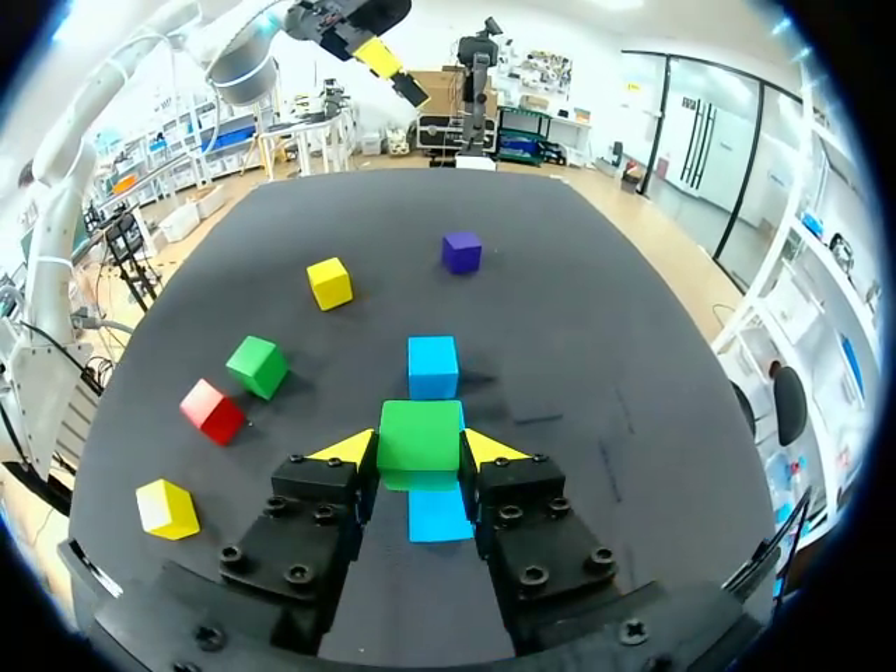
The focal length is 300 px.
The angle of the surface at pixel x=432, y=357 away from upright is 88°.
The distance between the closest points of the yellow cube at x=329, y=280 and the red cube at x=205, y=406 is 11 cm.
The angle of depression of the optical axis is 48°.
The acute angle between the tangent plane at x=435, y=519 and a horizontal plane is 2°.
